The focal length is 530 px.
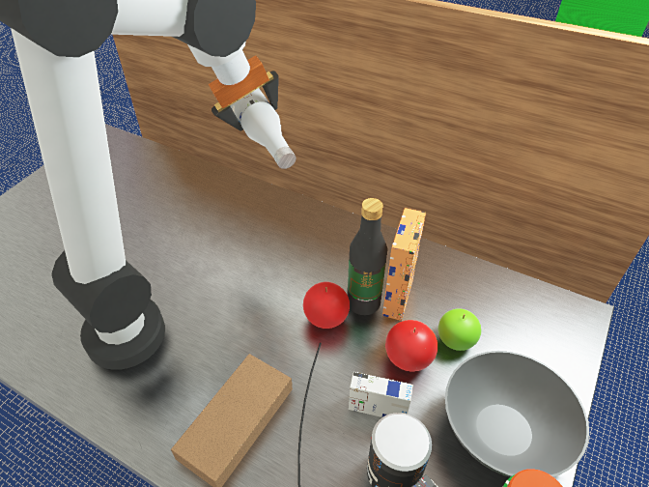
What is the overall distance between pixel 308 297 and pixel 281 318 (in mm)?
78

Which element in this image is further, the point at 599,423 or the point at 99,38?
the point at 599,423

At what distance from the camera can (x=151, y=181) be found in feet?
3.884

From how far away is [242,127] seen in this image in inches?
34.20

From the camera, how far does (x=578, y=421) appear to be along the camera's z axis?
29.60 inches

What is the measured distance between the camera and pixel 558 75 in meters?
0.862

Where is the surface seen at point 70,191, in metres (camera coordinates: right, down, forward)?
(-0.315, -0.064, 0.645)

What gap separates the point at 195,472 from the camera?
2.417 feet

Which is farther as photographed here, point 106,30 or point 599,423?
point 599,423

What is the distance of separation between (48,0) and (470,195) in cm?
82.9

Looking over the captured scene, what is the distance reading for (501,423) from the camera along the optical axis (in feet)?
2.618

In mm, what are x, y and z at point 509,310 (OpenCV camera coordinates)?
(317, 116, 944)

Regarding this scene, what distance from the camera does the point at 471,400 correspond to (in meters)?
0.814

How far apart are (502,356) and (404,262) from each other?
0.200 m

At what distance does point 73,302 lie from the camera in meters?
0.762

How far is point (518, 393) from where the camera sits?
2.692ft

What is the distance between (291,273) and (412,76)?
0.423 m

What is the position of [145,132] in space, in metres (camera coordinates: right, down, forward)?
(-0.510, -0.314, 1.490)

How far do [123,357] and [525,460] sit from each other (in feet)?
2.017

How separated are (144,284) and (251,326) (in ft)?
0.688
